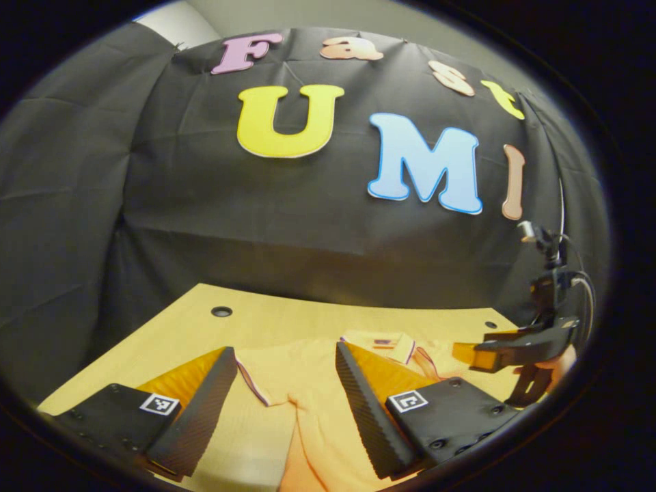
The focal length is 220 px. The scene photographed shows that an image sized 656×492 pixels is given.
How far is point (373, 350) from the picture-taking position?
0.427 m

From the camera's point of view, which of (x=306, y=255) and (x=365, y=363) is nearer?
(x=365, y=363)

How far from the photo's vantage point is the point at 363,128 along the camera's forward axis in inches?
23.21

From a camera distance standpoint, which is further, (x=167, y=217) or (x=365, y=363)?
(x=167, y=217)

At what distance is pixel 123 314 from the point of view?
25.20 inches

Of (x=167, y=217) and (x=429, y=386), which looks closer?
(x=429, y=386)

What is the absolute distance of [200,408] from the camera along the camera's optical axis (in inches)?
2.22

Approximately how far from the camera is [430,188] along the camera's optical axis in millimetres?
615

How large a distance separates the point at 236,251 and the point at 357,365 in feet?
1.979

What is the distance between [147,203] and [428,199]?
3.181 ft

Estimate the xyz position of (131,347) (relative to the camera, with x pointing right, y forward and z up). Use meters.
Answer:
(-0.366, 0.247, -0.228)

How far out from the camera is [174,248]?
0.616 meters

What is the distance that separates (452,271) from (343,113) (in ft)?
2.224

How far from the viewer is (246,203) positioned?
608 mm

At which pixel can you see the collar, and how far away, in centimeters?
(384, 342), 46.6 centimeters

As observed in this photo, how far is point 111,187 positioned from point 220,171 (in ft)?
1.732

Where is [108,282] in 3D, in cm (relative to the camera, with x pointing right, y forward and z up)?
(-92.7, 56.9, -17.8)

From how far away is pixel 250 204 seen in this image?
609mm
